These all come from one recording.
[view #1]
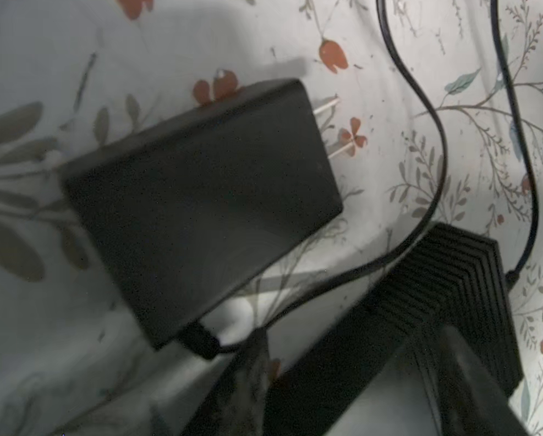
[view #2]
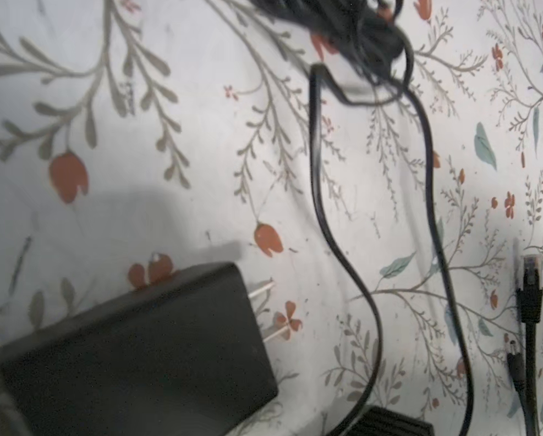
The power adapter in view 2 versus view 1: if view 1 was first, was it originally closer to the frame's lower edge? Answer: no
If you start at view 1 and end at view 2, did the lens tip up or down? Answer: up
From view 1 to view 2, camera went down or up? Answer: up
